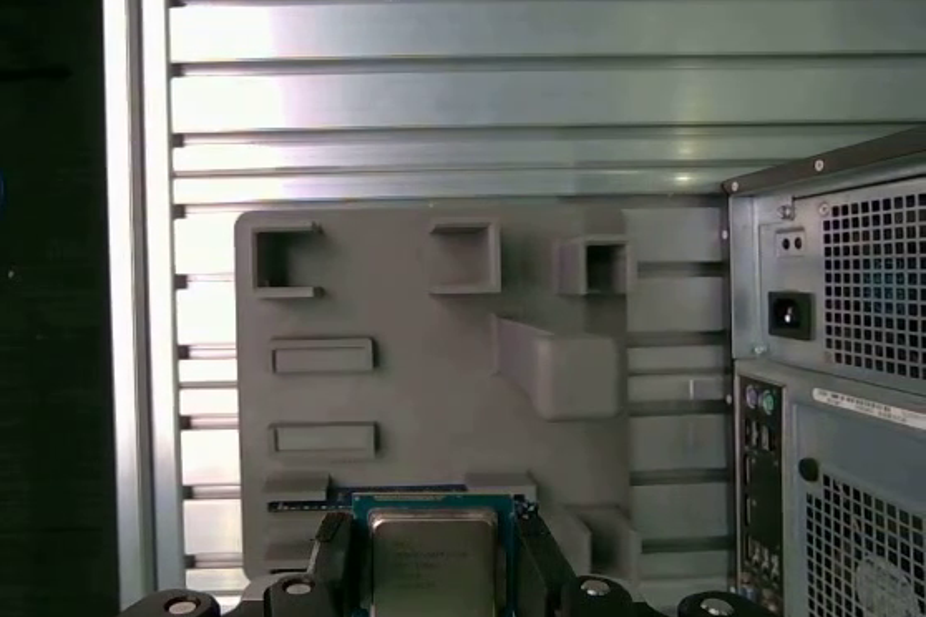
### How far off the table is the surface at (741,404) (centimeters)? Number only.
1.6

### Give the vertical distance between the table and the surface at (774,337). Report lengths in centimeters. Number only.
2.7

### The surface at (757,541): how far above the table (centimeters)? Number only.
2.7

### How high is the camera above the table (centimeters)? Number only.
37.2

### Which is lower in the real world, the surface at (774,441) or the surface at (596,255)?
surface at (596,255)

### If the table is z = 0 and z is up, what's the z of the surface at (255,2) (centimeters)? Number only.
0.0

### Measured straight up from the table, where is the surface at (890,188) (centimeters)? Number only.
10.9

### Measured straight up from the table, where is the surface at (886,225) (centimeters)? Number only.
10.5

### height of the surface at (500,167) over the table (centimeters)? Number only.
0.0

